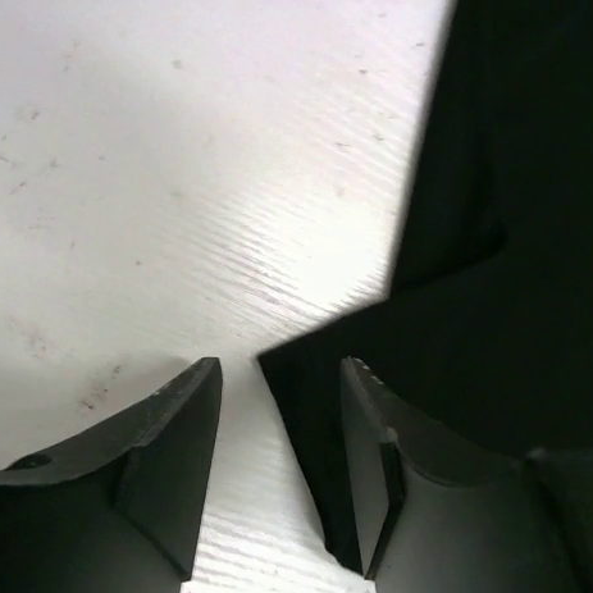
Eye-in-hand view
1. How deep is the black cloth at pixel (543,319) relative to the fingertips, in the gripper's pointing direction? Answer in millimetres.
47 millimetres or so.
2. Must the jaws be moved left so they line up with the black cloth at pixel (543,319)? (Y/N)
N
